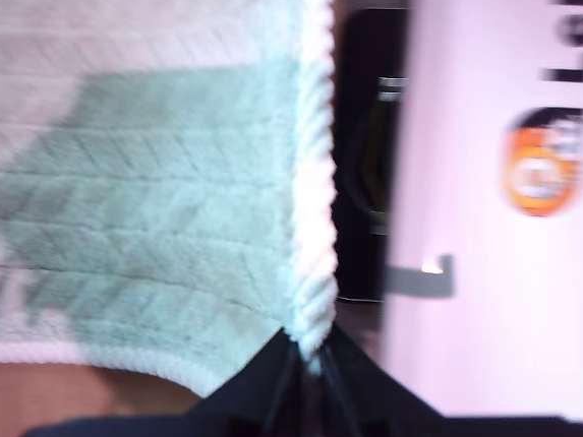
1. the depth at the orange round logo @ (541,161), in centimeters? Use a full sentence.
The orange round logo @ (541,161) sits 20.0 cm from the camera.
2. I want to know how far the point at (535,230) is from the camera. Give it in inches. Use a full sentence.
Measured from the camera, the point at (535,230) is 7.9 in away.
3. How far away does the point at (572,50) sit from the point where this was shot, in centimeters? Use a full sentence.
The estimated depth of the point at (572,50) from the camera is 19.8 cm.
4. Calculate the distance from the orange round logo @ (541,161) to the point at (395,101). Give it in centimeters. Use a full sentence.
The distance of the orange round logo @ (541,161) from the point at (395,101) is about 6.8 cm.
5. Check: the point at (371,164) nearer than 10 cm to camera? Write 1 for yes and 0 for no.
0
